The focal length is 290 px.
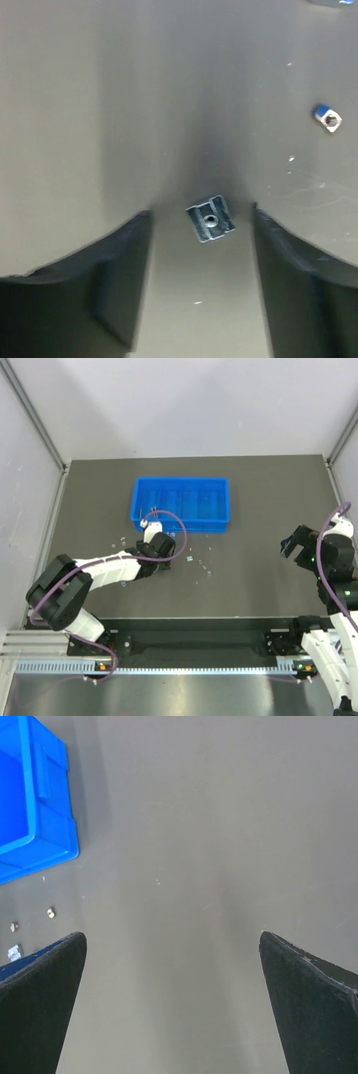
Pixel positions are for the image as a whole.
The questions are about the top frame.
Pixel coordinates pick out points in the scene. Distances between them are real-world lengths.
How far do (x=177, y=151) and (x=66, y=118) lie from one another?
5.7 centimetres

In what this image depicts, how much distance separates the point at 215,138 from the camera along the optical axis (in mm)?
143

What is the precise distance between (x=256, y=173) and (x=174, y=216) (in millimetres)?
48

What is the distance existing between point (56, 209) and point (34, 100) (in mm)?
56

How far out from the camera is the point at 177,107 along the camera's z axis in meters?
0.142

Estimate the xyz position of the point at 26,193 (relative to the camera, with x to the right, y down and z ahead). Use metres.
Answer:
(-0.079, 0.008, 0.156)

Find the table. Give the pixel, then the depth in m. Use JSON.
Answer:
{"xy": [68, 112], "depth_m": 0.147}

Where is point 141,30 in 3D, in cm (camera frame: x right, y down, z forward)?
(-1.7, -6.9, 13.7)

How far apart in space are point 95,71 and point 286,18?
3.65 inches

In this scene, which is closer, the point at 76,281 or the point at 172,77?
the point at 76,281

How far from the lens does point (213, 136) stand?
14.3cm

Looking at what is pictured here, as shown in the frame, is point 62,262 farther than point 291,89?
No

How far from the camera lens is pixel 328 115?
0.133 metres

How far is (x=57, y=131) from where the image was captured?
149 millimetres

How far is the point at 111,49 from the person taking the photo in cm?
13.9

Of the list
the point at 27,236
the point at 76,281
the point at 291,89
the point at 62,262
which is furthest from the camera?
the point at 27,236

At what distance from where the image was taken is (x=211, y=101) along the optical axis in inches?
5.51

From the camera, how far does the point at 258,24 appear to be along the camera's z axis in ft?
0.432
